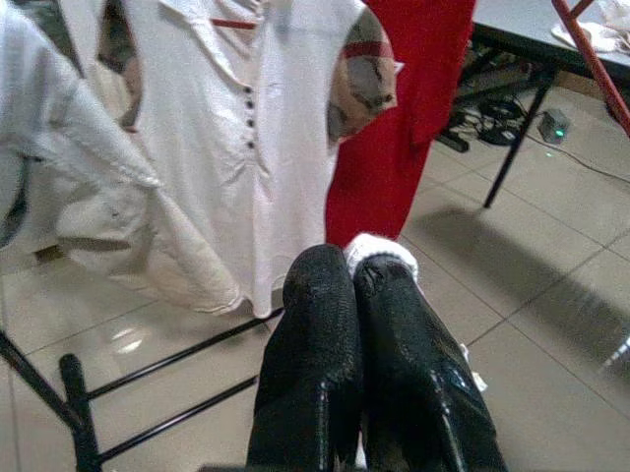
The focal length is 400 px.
Prompt: For pixel (237, 211) and pixel (365, 244), whose distance to the camera is larger?
Response: pixel (237, 211)

Prompt: For pixel (293, 56) and pixel (251, 159), whose distance to the camera is larger?
Response: pixel (251, 159)

Prompt: I want to know how far pixel (198, 177) is from the camera. (Unit: inches) Leave out the unit.
Response: 23.8

Prompt: Estimate, in the real 3D scene, the distance from pixel (554, 45) to pixel (365, 244). (Unit: inches) Leave out the unit.
Response: 24.1

Prompt: For the log: distance between pixel (237, 211) and pixel (293, 56)? (Unit: inches) Leave out the unit.
Response: 9.9

Prompt: Find the depth of pixel (554, 45). (Unit: inches) Leave out the unit.
Response: 21.5

Prompt: What is the distance between the camera and pixel (222, 187)? (Unit: inches) Leave out the unit.
Response: 24.0

Prompt: Estimate, in the real 3D scene, the distance from pixel (222, 187) to pixel (198, 177). (Unit: inches) Leave out the unit.
Response: 1.5

